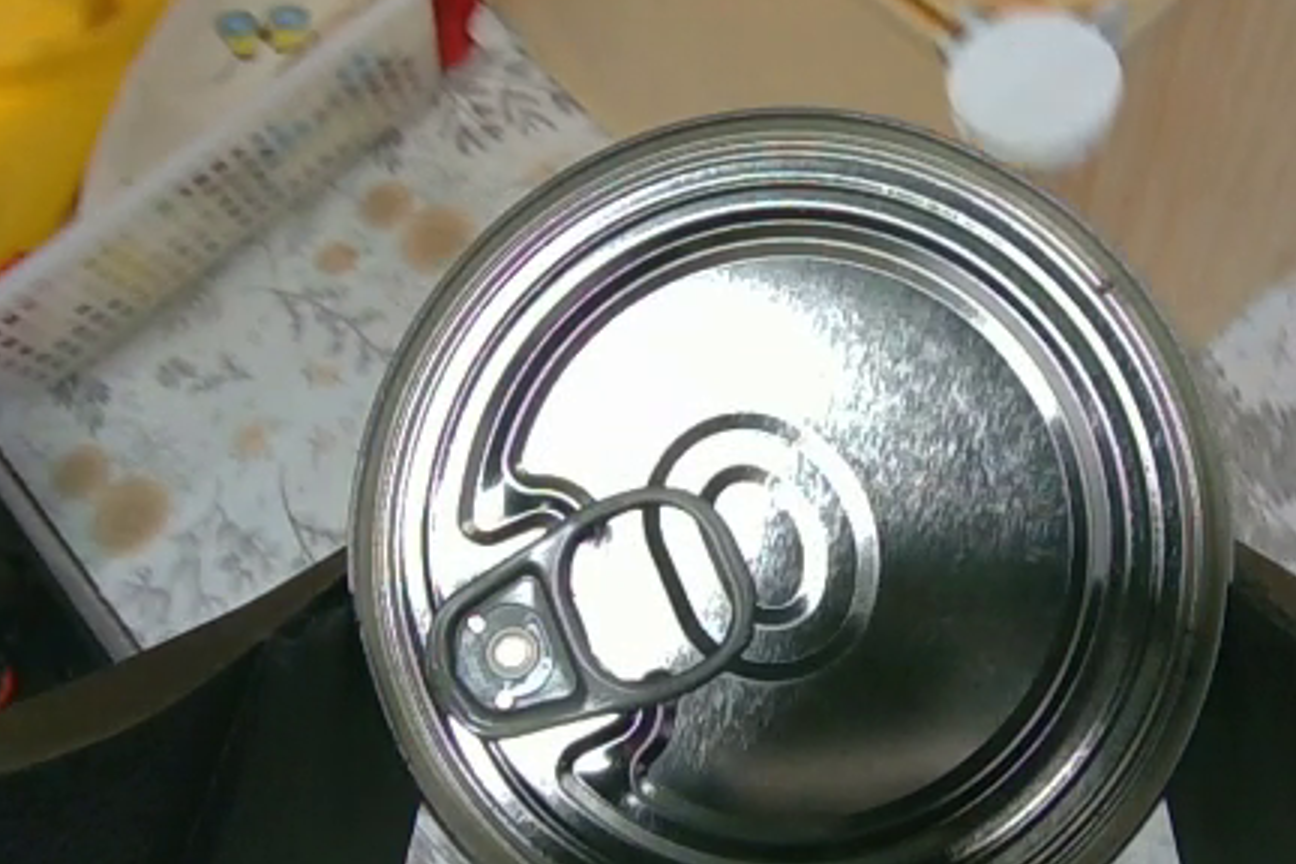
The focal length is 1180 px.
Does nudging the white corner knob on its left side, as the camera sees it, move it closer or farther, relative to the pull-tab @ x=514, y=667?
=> Farther.
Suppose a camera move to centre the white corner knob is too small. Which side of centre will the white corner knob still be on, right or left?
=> Right.
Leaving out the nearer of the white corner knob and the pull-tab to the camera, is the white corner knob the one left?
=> Yes.
